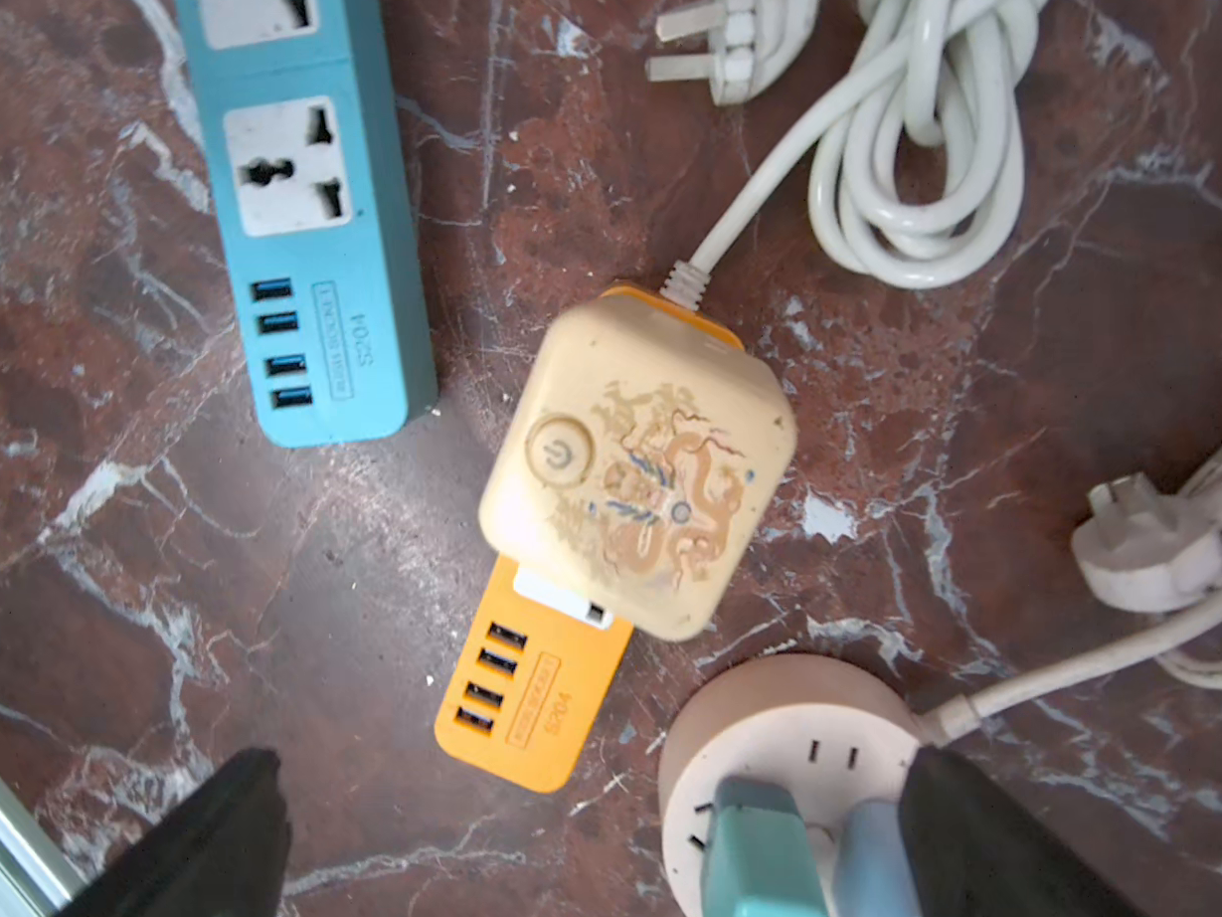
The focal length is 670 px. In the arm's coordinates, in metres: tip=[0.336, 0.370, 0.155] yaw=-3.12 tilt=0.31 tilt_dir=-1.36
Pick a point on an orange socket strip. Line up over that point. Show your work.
Orange socket strip: at (529, 715)
Where the gripper would land: (613, 605)
Error right in the image ≈ -0.031 m
Error up in the image ≈ -0.069 m
Image right, in the arm's axes = (cos(yaw), sin(yaw)) = (cos(-3.12), sin(-3.12)) = (-1.000, -0.022)
Image up, in the arm's axes = (-sin(yaw), cos(yaw)) = (0.022, -1.000)
Move = error right * image right + error up * image up = -0.031 * (-1.000, -0.022) + (-0.069) * (0.022, -1.000) = (0.029, 0.070) m
Target = tip + move = (0.336, 0.370) + (0.029, 0.070) = (0.365, 0.440) m
Length of the move = sqrt(0.029^2 + 0.070^2) = 0.076 m
Lined up already (within 0.02 m)? 0.076 >= 0.02, so no
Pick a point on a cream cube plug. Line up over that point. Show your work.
Cream cube plug: at (636, 466)
Where the gripper would land: (613, 605)
Error right in the image ≈ 0.004 m
Error up in the image ≈ 0.029 m
Image right, in the arm's axes = (cos(yaw), sin(yaw)) = (cos(-3.12), sin(-3.12)) = (-1.000, -0.022)
Image up, in the arm's axes = (-sin(yaw), cos(yaw)) = (0.022, -1.000)
Move = error right * image right + error up * image up = 0.004 * (-1.000, -0.022) + 0.029 * (0.022, -1.000) = (-0.003, -0.029) m
Target = tip + move = (0.336, 0.370) + (-0.003, -0.029) = (0.333, 0.341) m
Length of the move = sqrt((-0.003)^2 + (-0.029)^2) = 0.029 m
Lined up already (within 0.02 m)? 0.029 >= 0.02, so no
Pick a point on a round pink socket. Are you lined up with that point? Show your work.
Round pink socket: at (787, 725)
Where the gripper would land: (613, 605)
Error right in the image ≈ 0.056 m
Error up in the image ≈ -0.069 m
Image right, in the arm's axes = (cos(yaw), sin(yaw)) = (cos(-3.12), sin(-3.12)) = (-1.000, -0.022)
Image up, in the arm's axes = (-sin(yaw), cos(yaw)) = (0.022, -1.000)
Move = error right * image right + error up * image up = 0.056 * (-1.000, -0.022) + (-0.069) * (0.022, -1.000) = (-0.058, 0.068) m
Target = tip + move = (0.336, 0.370) + (-0.058, 0.068) = (0.278, 0.438) m
Length of the move = sqrt((-0.058)^2 + 0.068^2) = 0.089 m
Lined up (within 0.02 m)? 0.089 >= 0.02, so no
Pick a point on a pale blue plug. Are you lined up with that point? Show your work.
Pale blue plug: at (875, 889)
Where the gripper would land: (613, 605)
Error right in the image ≈ 0.077 m
Error up in the image ≈ -0.101 m
Image right, in the arm's axes = (cos(yaw), sin(yaw)) = (cos(-3.12), sin(-3.12)) = (-1.000, -0.022)
Image up, in the arm's axes = (-sin(yaw), cos(yaw)) = (0.022, -1.000)
Move = error right * image right + error up * image up = 0.077 * (-1.000, -0.022) + (-0.101) * (0.022, -1.000) = (-0.079, 0.099) m
Target = tip + move = (0.336, 0.370) + (-0.079, 0.099) = (0.257, 0.469) m
Length of the move = sqrt((-0.079)^2 + 0.099^2) = 0.127 m
Lined up (within 0.02 m)? 0.127 >= 0.02, so no
